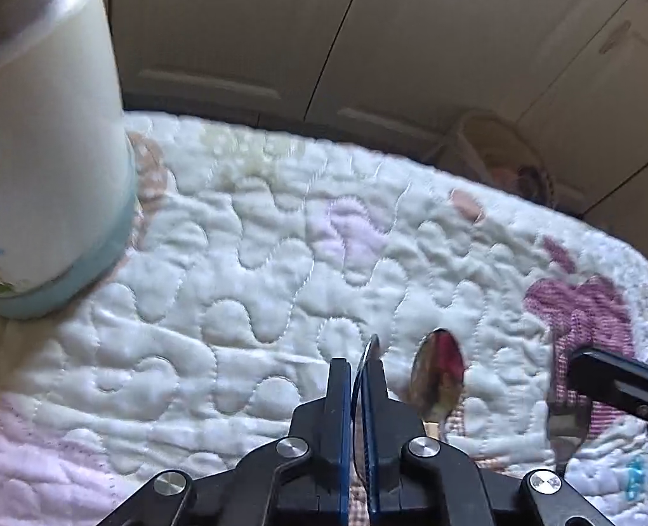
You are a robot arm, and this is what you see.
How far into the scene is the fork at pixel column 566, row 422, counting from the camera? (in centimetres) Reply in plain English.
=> The camera is separated from the fork at pixel column 566, row 422 by 18.0cm.
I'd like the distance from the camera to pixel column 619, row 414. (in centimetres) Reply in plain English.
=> Looking through the camera, pixel column 619, row 414 is about 19.4cm away.
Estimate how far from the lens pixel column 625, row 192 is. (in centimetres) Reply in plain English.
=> The depth of pixel column 625, row 192 is 90.4cm.
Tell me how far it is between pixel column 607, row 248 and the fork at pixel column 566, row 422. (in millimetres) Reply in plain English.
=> As the crow flies, pixel column 607, row 248 to the fork at pixel column 566, row 422 is 164mm.
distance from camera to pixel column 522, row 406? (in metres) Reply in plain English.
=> From the viewpoint of this photo, pixel column 522, row 406 is 0.179m away.
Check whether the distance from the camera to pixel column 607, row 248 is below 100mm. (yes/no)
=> no
